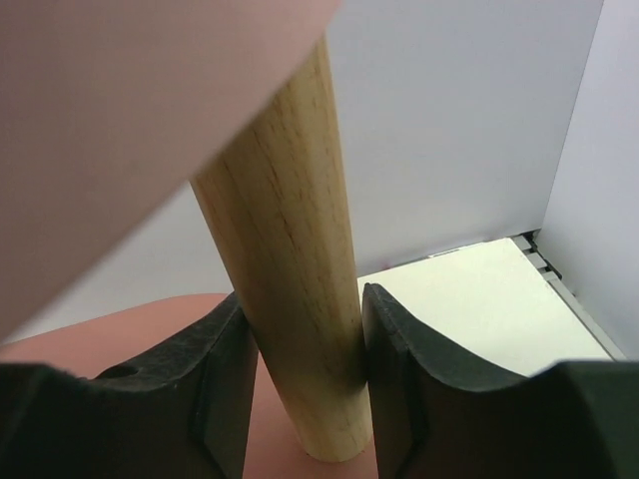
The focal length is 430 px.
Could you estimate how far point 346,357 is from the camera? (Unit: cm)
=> 11.8 centimetres.
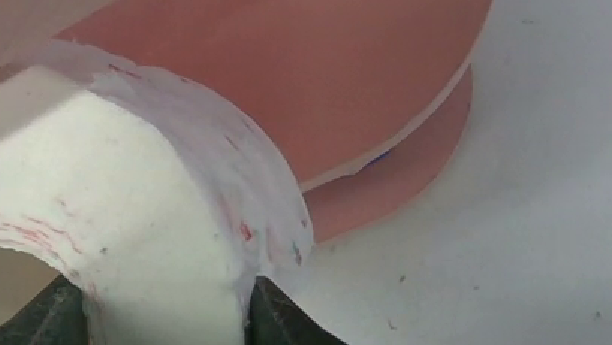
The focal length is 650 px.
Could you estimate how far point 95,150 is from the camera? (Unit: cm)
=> 12.1 centimetres.
